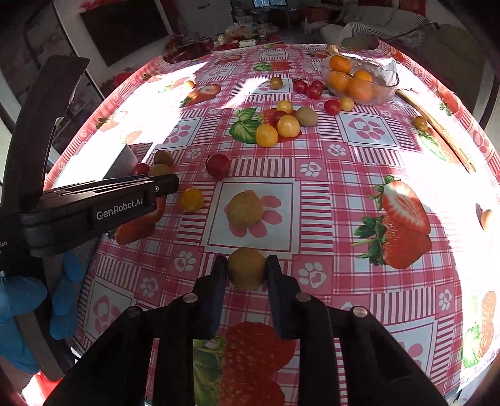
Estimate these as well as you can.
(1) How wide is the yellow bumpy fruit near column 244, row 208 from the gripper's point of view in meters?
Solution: 0.028 meters
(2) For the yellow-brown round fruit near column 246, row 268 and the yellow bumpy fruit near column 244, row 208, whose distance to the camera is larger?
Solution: The yellow bumpy fruit
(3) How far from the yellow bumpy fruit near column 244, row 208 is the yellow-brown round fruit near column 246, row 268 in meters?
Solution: 0.045 meters
